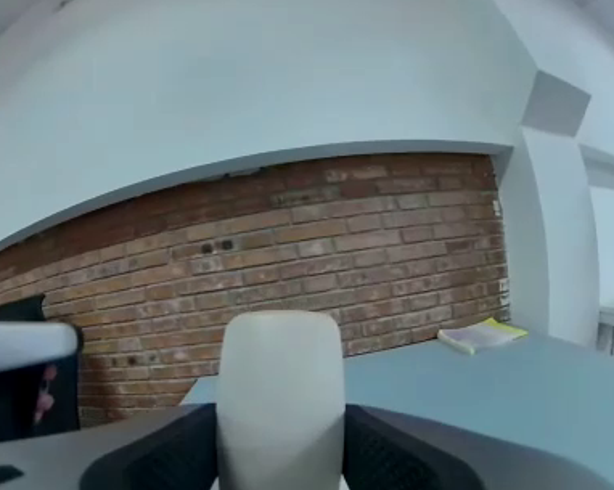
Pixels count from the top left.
Under 2.9 cm from the camera, point 266,434?
1. Yes 2. No
2. No
Report the depth value at point 356,352.
1. 156.7 cm 2. 76.8 cm
2. 76.8 cm
Say the depth of point 409,100.
1. 103.7 cm 2. 72.1 cm
2. 72.1 cm
what's the real distance point 409,100 to point 102,253
1. 13.6 cm 2. 118.1 cm 3. 28.0 cm 4. 57.5 cm
2. 118.1 cm
How far does point 347,354 sit from point 356,352?
1. 5.1 cm 2. 2.9 cm
2. 2.9 cm
Let me know the depth of point 102,253.
1. 73.4 cm 2. 8.9 cm 3. 36.3 cm 4. 18.0 cm
1. 73.4 cm
